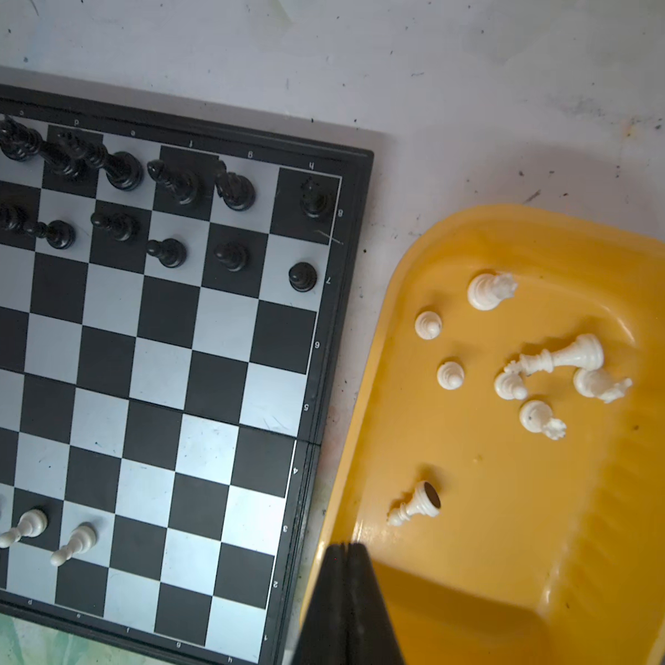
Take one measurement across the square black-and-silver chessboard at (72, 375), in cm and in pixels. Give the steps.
Physical size ≈ 31.4 cm
Edge pixels: (28, 619), (121, 107)
Size in pixels = √((121 − 28)² + (619 − 107)²) = 520 px
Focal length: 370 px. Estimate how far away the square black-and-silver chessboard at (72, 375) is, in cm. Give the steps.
Depth = focal length × physical size / size in pixels = 370 × 31.4 / 520 = 22.3 cm
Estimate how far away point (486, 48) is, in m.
0.213
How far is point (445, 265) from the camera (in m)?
0.219
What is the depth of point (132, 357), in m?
0.227
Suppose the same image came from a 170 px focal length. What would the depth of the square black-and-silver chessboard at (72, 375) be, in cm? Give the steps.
Depth = focal length × physical size / size in pixels = 170 × 31.4 / 520 = 10.3 cm
